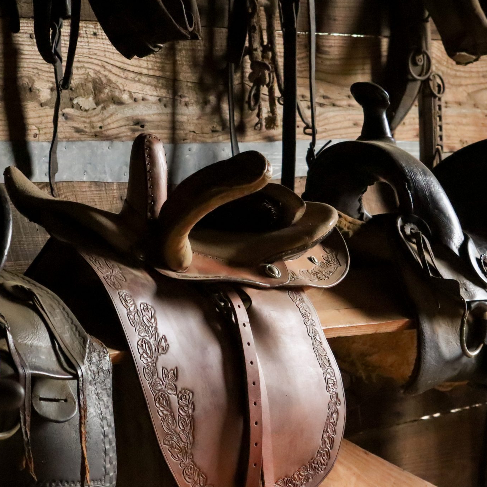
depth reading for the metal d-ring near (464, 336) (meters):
2.34
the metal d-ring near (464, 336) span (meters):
0.09
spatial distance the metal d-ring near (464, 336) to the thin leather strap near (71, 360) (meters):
0.80
